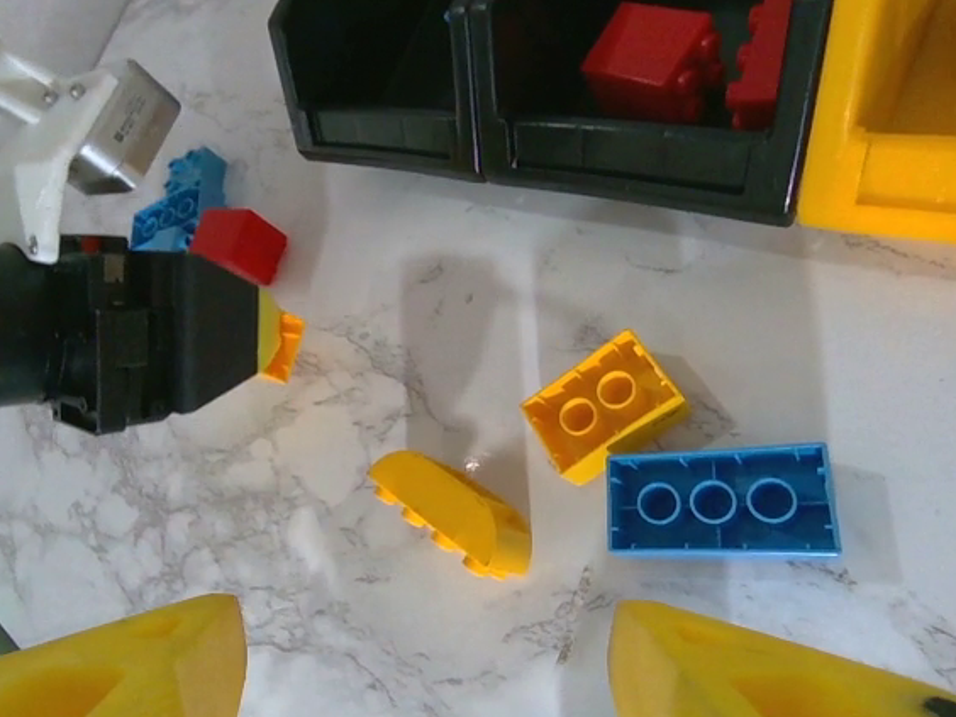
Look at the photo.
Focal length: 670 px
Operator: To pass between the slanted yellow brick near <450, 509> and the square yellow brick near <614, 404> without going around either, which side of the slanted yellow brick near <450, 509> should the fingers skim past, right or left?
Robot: right
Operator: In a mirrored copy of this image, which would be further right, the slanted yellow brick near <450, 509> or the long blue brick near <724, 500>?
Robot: the slanted yellow brick
